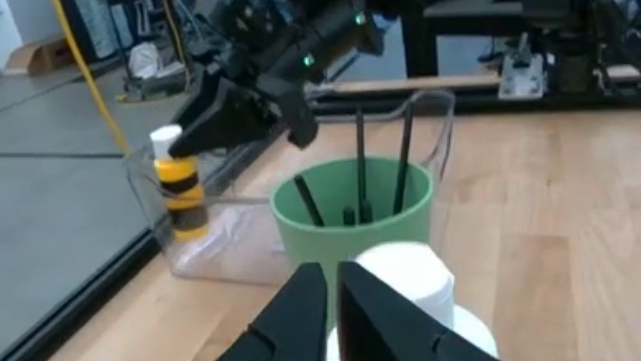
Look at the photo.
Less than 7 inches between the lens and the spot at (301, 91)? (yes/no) no
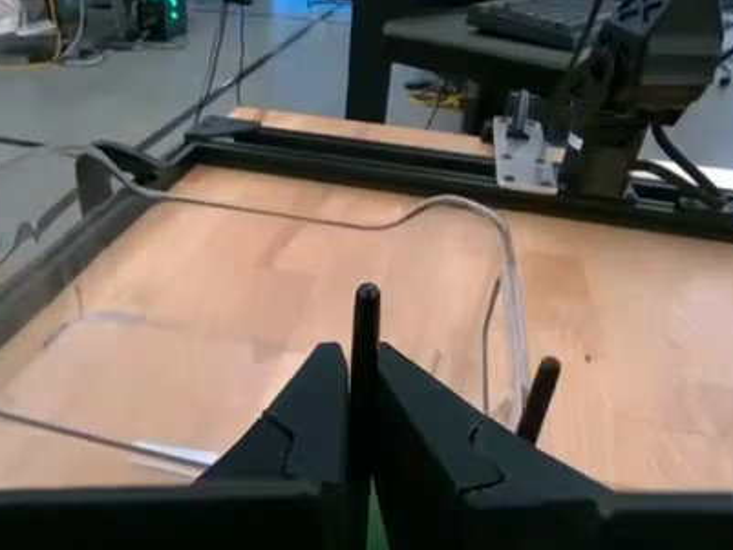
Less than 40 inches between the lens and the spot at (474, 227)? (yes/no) yes
